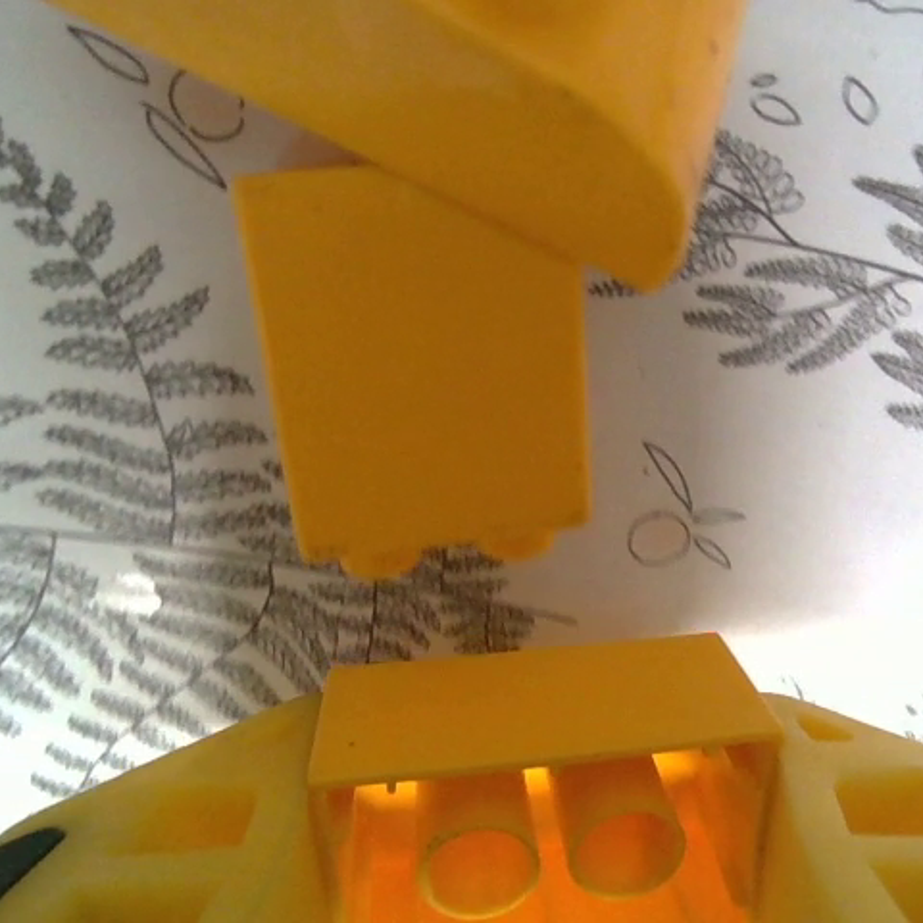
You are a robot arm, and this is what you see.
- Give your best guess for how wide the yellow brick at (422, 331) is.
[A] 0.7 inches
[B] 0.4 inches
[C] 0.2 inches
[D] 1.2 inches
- D
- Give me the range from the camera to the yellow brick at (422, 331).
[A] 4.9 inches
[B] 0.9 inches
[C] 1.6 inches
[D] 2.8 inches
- D
